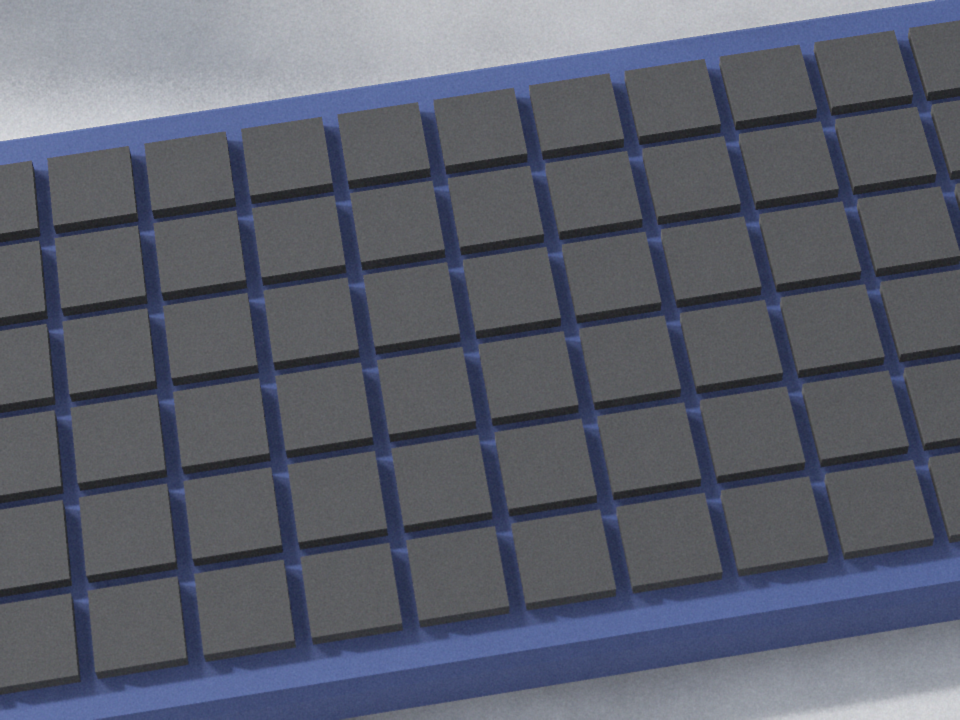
need distance the surface at (x=921, y=272) to the surface at (x=703, y=522)
(A) 6.9 cm
(B) 1.9 cm
(C) 3.6 cm
-> A
need distance the surface at (x=507, y=134) to the surface at (x=433, y=672)
(A) 20.2 cm
(B) 11.3 cm
(C) 64.8 cm
(D) 36.2 cm
-> B
need distance the surface at (x=330, y=417) to the surface at (x=630, y=272)
(A) 11.2 cm
(B) 3.6 cm
(C) 6.3 cm
(D) 2.0 cm
-> C
is the surface at (x=921, y=272) closer than 30 cm to the camera
(A) Yes
(B) No
-> B
Looking at this photo, what's the depth of the surface at (x=433, y=672)?
(A) 48.8 cm
(B) 31.3 cm
-> A
